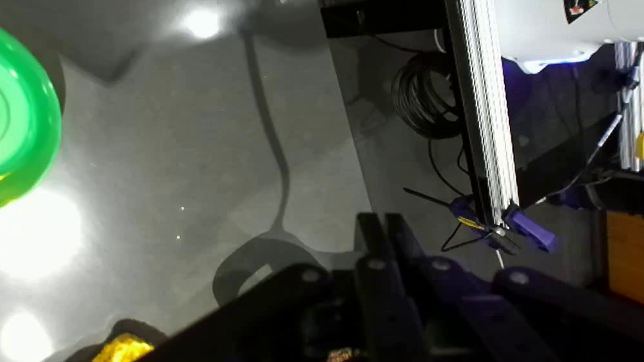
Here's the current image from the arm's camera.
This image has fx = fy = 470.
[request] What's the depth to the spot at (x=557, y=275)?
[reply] about 2455 mm
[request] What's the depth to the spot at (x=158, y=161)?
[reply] about 368 mm
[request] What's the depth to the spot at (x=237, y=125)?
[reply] about 392 mm
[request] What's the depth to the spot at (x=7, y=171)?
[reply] about 309 mm
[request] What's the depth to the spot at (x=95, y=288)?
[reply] about 363 mm
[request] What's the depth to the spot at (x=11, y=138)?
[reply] about 311 mm
